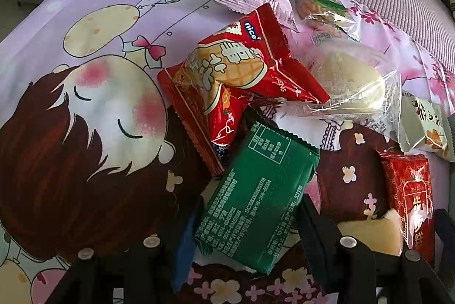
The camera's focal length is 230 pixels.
Considering only width, is the green packet @ column 247, row 220 too wide to pass between fingers opened to 20 millimetres?
A) No
B) Yes
Answer: B
Ignoring horizontal offset, is the red packet @ column 243, row 64 down or up from the green packet @ column 247, row 220 in the frame?
A) down
B) up
Answer: B
